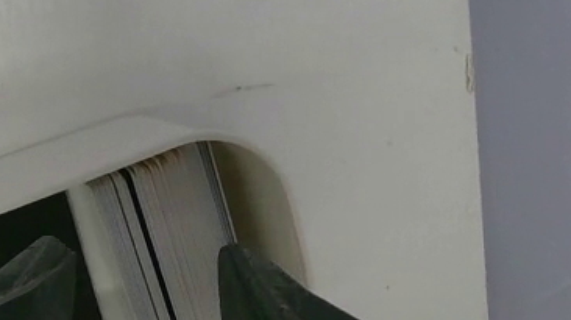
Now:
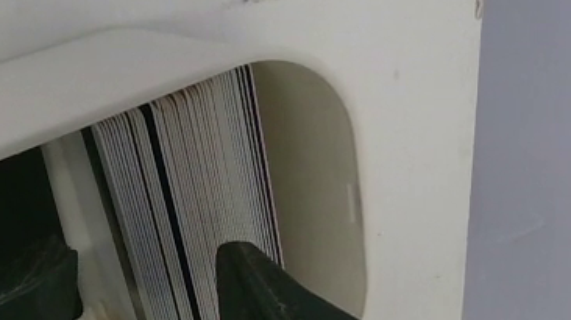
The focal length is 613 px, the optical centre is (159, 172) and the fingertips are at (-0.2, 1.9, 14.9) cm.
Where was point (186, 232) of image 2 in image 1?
[167, 272]
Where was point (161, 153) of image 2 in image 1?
[141, 208]
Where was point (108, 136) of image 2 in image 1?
[99, 195]
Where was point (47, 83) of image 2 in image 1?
[60, 157]
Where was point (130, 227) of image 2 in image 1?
[120, 265]
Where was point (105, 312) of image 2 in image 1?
out of view
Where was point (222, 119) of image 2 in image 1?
[189, 184]
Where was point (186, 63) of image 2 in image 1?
[151, 139]
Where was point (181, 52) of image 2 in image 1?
[152, 132]
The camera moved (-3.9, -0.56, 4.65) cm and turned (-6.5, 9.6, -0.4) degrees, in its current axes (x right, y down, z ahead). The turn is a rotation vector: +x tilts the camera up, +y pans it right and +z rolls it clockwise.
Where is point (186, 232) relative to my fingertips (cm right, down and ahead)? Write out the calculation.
Match in image 1: (167, 272)
Lens distortion: small
Corrected for the turn = (167, 272) rotated by (6.5, -9.6, 0.4) degrees = (63, 202)
Disparity in x = 63 - 186 = -123 px
Pixels from centre = 63 - 159 = -96 px
Depth = (focal length * move right - pixels from centre * move ahead) / disparity = (613 * (-3.9) - (-96) * 4.65) / (-123) = (-2390.7 - (-446.4)) / (-123) = -1944.3 / (-123) = 15.8 cm
Right of the camera = (x - centre x) * depth / focal length = (186 - 159) * 15.8 / 613 = 0.7 cm
Down from the camera = (y - centre y) * depth / focal length = (232 - 172) * 15.8 / 613 = 1.5 cm
Offset = (right, down, depth) - fingertips = (0.7, 1.5, 15.8) - (-0.2, 1.9, 14.9) = (0.9, -0.4, 0.9) cm
Would closing now pinch that exact spot? maybe
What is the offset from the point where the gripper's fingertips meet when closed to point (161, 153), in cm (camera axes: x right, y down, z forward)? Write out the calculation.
Match in image 1: (141, 208)
Lens distortion: small
Corrected for the turn = (141, 208) rotated by (6.5, -9.6, 0.4) degrees = (37, 138)
Disparity in x = 37 - 161 = -124 px
Pixels from centre = 37 - 159 = -122 px
Depth = (focal length * move right - pixels from centre * move ahead) / disparity = (613 * (-3.9) - (-122) * 4.65) / (-124) = (-2390.7 - (-567.3)) / (-124) = -1823.4 / (-124) = 14.7 cm
Right of the camera = (x - centre x) * depth / focal length = (161 - 159) * 14.7 / 613 = 0.0 cm
Down from the camera = (y - centre y) * depth / focal length = (153 - 172) * 14.7 / 613 = -0.5 cm
Offset = (right, down, depth) - fingertips = (0.0, -0.5, 14.7) - (-0.2, 1.9, 14.9) = (0.2, -2.4, -0.2) cm
Would closing now pinch that exact spot? no
